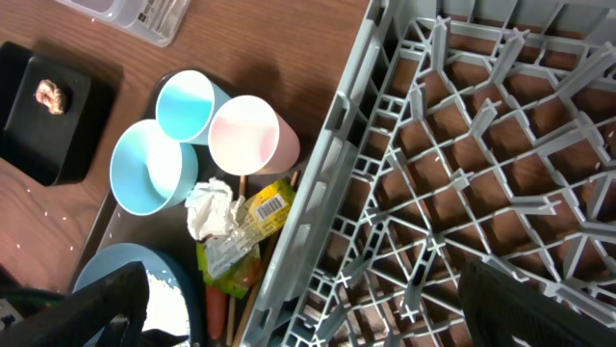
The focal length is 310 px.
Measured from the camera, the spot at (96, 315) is 7.5 centimeters away.
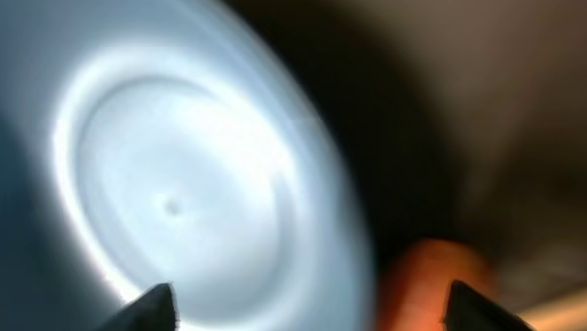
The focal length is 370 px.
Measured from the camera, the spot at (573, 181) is 11.1 centimeters away.
